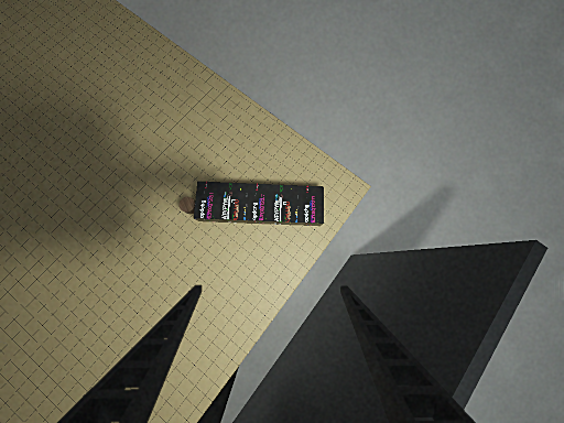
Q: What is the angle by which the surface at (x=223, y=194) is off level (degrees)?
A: 0
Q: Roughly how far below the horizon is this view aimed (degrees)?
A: 78
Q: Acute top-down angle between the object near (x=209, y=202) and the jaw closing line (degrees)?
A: 1
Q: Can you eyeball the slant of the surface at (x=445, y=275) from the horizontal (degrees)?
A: 90
